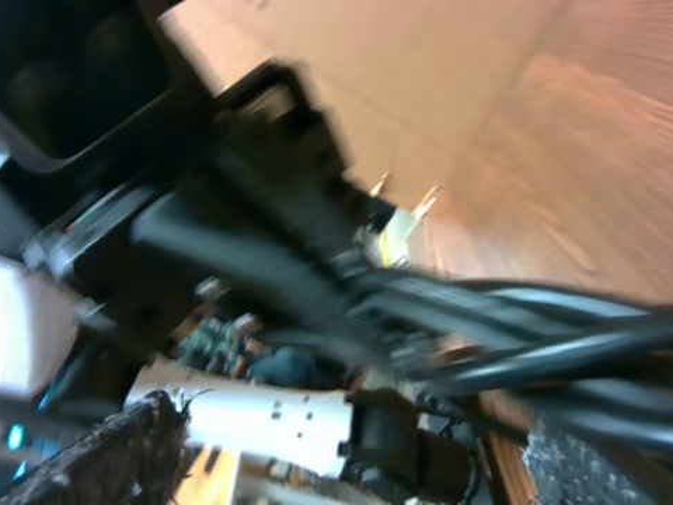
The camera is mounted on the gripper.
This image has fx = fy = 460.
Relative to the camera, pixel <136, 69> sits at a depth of 11.1 cm.
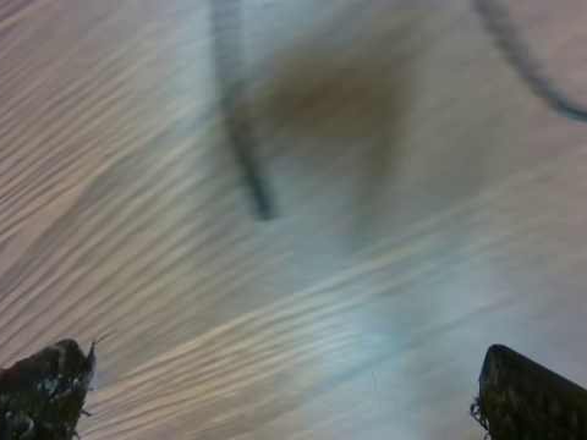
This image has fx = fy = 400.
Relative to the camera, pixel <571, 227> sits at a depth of 22.3 cm.
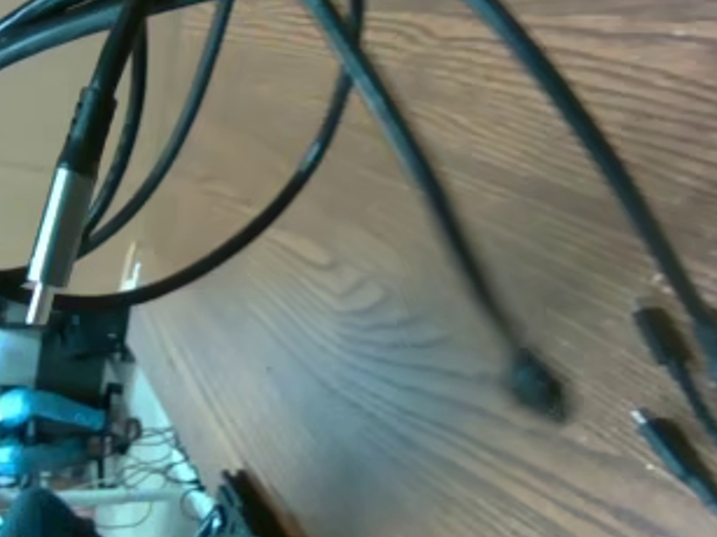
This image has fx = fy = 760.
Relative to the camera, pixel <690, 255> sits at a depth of 30.7 cm.
